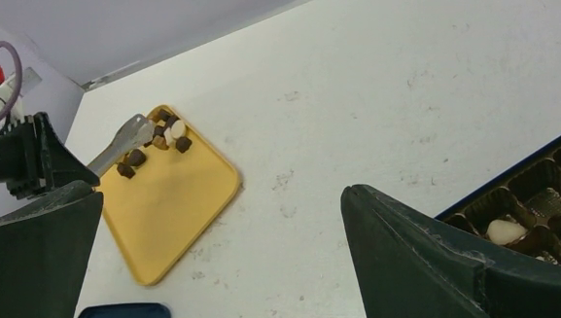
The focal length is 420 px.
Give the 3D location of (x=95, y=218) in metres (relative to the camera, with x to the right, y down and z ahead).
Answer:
(-0.065, 0.021, 0.143)

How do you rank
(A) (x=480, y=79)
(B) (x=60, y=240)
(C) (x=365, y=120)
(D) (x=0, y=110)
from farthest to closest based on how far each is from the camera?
(C) (x=365, y=120), (A) (x=480, y=79), (D) (x=0, y=110), (B) (x=60, y=240)

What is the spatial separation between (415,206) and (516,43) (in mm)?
230

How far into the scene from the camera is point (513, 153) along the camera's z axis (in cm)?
45.9

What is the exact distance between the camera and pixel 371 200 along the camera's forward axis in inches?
5.11

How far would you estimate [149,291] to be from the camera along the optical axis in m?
0.600

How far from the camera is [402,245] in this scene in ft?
0.353

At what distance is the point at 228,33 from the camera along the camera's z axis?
848mm

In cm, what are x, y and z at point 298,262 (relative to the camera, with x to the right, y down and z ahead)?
(2.0, 12.1, 51.2)

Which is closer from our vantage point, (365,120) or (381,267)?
(381,267)

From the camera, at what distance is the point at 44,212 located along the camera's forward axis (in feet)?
0.335

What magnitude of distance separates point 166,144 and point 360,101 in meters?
0.346

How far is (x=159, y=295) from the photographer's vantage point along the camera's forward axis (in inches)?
23.10

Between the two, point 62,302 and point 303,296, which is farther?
point 303,296

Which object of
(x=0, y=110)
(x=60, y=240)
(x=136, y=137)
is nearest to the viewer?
(x=60, y=240)

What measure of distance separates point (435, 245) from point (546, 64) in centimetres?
48.6

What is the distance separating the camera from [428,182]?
486mm

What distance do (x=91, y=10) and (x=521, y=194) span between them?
823 mm

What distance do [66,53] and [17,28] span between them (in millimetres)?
117

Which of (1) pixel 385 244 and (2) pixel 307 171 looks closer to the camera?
(1) pixel 385 244

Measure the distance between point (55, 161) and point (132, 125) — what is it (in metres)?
0.151

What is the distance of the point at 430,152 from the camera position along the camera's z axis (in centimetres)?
50.3

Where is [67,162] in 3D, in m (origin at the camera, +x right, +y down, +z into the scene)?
(-0.270, 0.005, 0.507)
